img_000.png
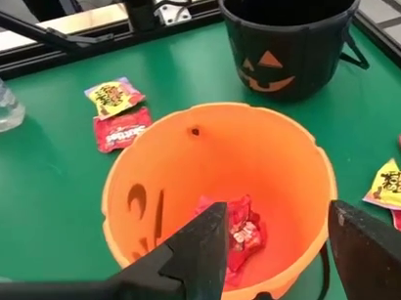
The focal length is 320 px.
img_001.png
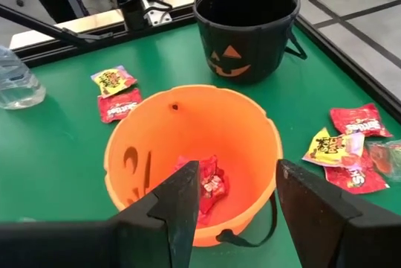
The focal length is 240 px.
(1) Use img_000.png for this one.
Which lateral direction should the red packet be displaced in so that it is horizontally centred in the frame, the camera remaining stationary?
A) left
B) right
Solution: B
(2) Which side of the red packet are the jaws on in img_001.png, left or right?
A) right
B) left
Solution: A
